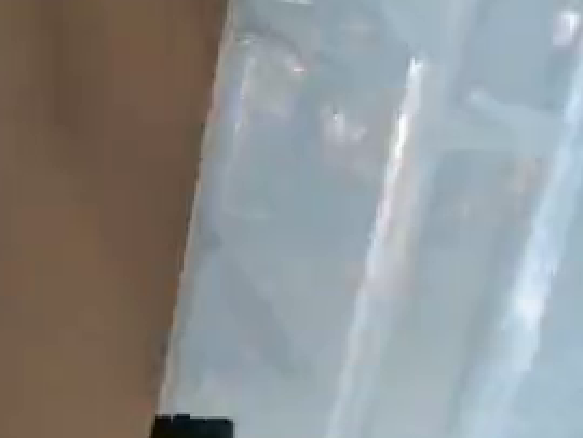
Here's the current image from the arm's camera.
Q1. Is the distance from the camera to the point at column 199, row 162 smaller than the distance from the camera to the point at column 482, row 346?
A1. Yes.

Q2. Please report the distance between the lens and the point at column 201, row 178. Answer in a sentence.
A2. That's 21.8 cm.

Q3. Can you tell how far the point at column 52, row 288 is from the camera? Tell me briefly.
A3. Approximately 21.5 cm.

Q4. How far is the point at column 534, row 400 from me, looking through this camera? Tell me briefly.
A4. About 26.2 cm from the camera.

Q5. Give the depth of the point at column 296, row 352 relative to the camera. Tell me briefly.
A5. Approximately 23.3 cm.

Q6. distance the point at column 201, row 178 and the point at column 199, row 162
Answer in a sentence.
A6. It's about 0.4 cm.

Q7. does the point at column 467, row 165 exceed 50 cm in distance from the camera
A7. No.

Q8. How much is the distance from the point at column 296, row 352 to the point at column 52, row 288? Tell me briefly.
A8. Looks like 6.8 cm.

